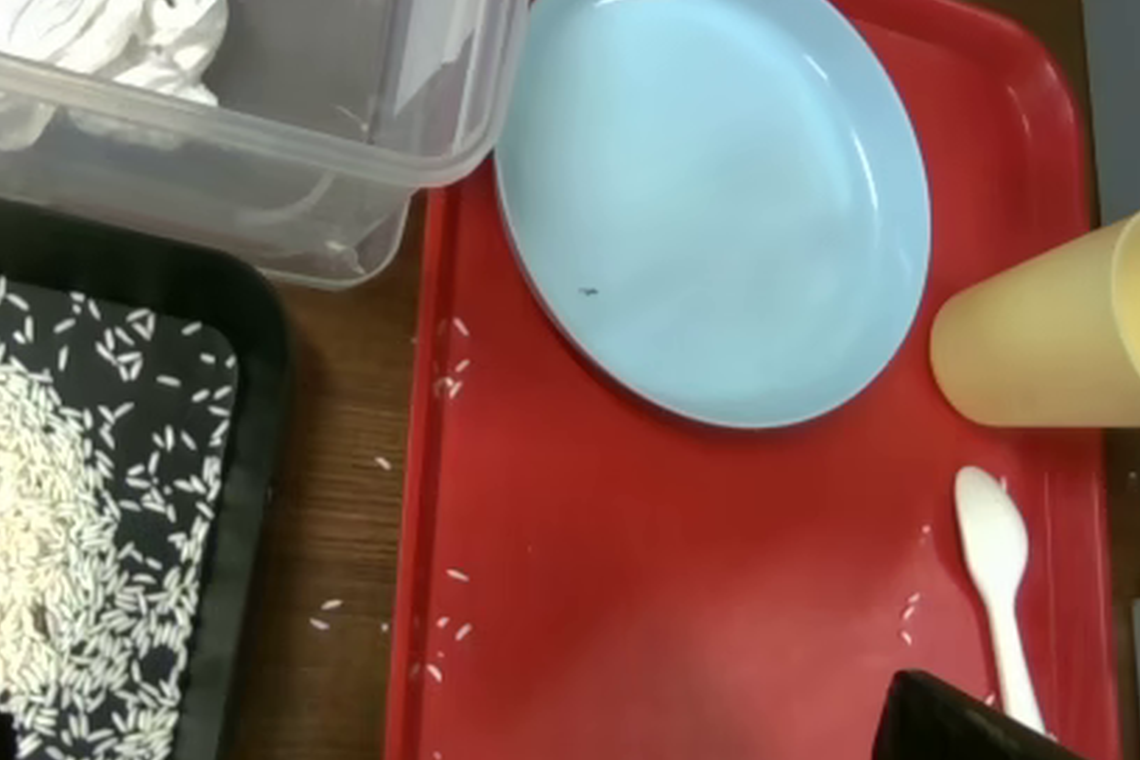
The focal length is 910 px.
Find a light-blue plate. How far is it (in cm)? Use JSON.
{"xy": [711, 171], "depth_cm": 34.3}
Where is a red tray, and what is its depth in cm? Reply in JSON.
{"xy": [630, 741], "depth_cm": 30.1}
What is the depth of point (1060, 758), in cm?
7.2
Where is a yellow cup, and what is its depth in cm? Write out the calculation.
Pixel: (1107, 339)
Opposite edges: (1100, 230), (1100, 426)
Apparent span = 426 - 230 = 196 px
Physical span ≈ 6.7 cm
Distance from the camera = focal length × physical span / apparent span = 910 × 6.7 / 196 = 31.1 cm
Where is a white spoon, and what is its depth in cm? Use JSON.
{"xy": [996, 546], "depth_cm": 35.6}
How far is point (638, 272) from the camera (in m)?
0.33
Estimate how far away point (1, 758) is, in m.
0.10
